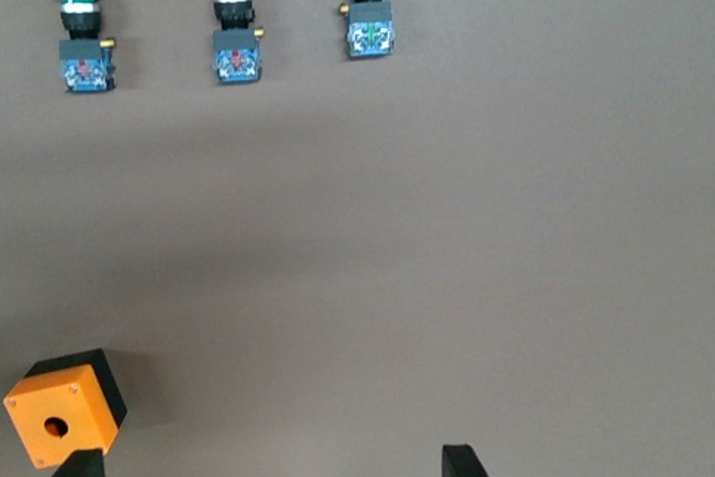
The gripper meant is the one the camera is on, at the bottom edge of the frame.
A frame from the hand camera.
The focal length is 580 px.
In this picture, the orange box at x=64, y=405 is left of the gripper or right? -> left
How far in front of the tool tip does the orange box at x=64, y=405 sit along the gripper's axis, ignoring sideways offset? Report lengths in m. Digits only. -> 0.331
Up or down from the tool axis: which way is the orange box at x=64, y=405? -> down
